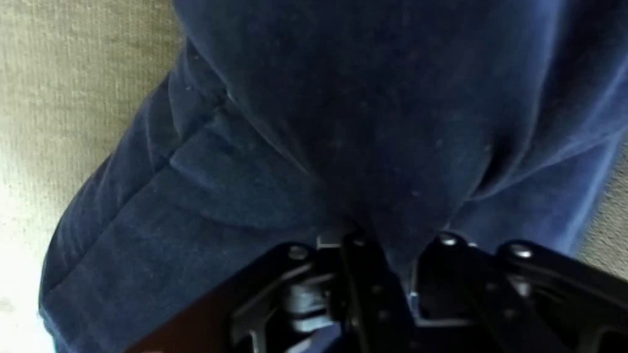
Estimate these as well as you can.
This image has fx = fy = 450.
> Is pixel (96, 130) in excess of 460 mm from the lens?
No.
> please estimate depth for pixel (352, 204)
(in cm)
Depth: 14.3 cm.
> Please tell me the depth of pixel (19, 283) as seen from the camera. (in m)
Around 0.388 m.
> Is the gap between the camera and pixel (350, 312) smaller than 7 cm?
No.
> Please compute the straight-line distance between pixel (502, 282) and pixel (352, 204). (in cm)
It comes to 5.2 cm.
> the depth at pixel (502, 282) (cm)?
Its depth is about 10.4 cm.
